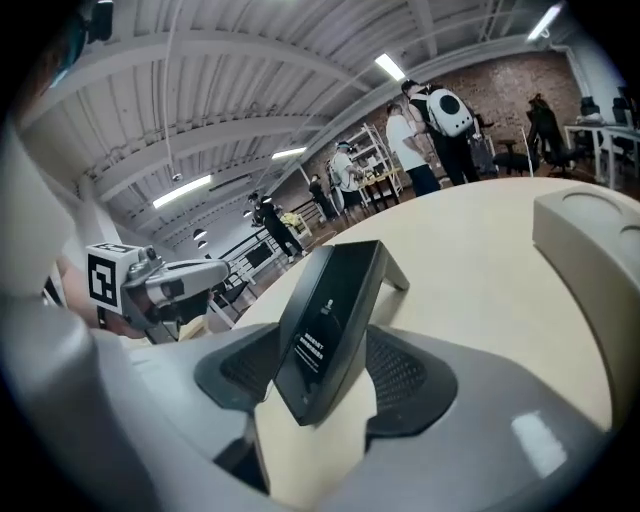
If I'm looking through this camera, how far away is the surface at (202, 287) in metres? 0.15
Which is nearer to the camera, would you say: the surface at (426, 216) or the surface at (365, 146)? surface at (426, 216)
Camera-wise, the surface at (232, 187) or the surface at (246, 307), which is closer? surface at (246, 307)
Can you tell how much farther the camera is from the surface at (193, 251) than from the surface at (350, 122) in metres? 0.75
